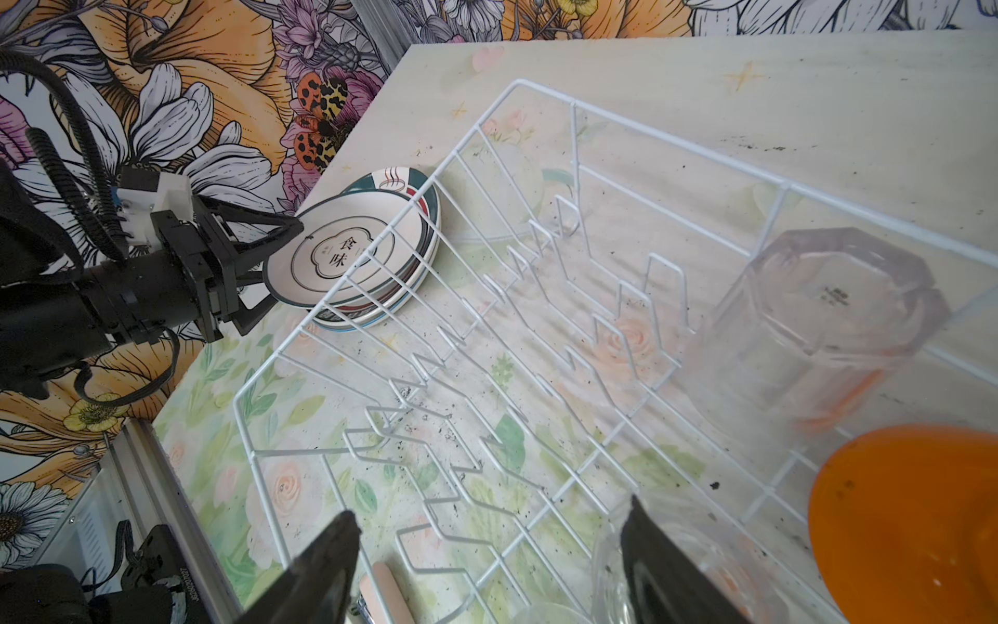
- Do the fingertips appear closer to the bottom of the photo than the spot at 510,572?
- No.
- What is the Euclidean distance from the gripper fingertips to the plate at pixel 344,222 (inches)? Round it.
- Around 17 inches to the plate at pixel 344,222.
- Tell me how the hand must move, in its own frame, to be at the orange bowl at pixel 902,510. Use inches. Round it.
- Go 7 inches to the right, 2 inches down and 2 inches forward.
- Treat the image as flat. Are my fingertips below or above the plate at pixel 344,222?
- The fingertips appear below the plate at pixel 344,222 in the image.
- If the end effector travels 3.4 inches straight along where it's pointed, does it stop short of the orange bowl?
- no
